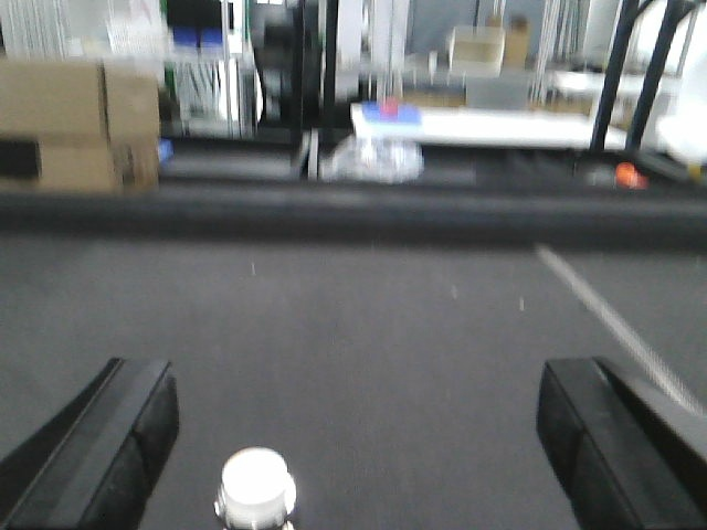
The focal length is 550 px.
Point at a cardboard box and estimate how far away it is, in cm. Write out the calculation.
Position in the image: (77, 99)
Edges: (78, 137), (80, 62)
Size in pixels = √((80 - 78)² + (137 - 62)²) = 75 px
Actual size ≈ 11.4 cm
Depth = focal length × actual size / size in pixels = 550 × 11.4 / 75 = 83.6 cm
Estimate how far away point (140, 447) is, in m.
0.091
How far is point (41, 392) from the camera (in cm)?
55.2
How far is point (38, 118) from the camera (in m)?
0.863
